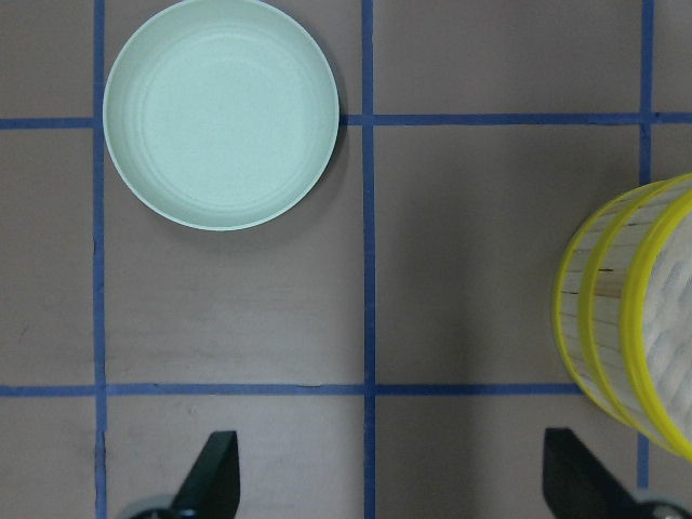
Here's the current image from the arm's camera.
Operator: depth from camera for the surface at (x=201, y=132)
1: 77 cm
2: 25 cm
3: 15 cm
4: 44 cm
Robot: 4
Operator: Range to the surface at (x=424, y=90)?
1: 23 cm
2: 12 cm
3: 6 cm
4: 44 cm
Robot: 4
Operator: Judging from the image, how far is the surface at (x=416, y=142) from the surface at (x=424, y=90)?
1: 9 cm
2: 5 cm
Robot: 2
Operator: What's the range from the camera to the surface at (x=366, y=349)?
1: 44 cm
2: 81 cm
Robot: 1
Operator: Estimate the camera's range to the surface at (x=360, y=468).
1: 43 cm
2: 27 cm
Robot: 1
